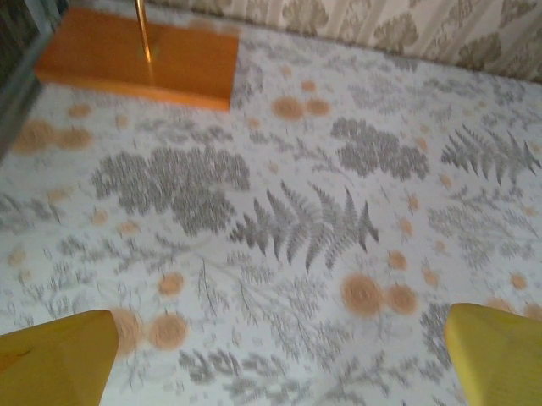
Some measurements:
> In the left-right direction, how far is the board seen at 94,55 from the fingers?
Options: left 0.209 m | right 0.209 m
left 0.209 m
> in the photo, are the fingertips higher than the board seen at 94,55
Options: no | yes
no
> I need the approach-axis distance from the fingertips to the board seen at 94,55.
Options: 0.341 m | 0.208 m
0.341 m
